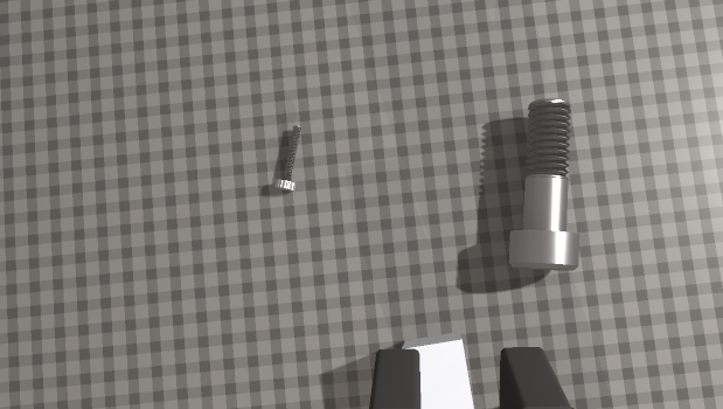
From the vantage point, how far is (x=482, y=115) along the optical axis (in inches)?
11.34

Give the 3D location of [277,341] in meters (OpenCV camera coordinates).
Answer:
(-0.040, 0.066, 0.286)

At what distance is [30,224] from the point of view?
309 mm

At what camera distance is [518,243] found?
0.255 metres

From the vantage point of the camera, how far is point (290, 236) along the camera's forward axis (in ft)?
0.958

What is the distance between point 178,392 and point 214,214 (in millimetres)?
87

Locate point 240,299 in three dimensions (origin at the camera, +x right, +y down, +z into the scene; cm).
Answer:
(-5.9, 4.6, 29.1)

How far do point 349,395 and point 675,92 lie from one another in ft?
0.710

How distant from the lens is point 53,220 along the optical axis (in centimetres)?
30.8

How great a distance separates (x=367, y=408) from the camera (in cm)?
27.7

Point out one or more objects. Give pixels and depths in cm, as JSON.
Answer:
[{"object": "block", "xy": [443, 375], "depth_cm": 24.0}, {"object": "bolt", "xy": [546, 193], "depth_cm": 25.5}]

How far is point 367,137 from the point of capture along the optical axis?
29.4 cm

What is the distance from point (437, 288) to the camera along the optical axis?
280 millimetres
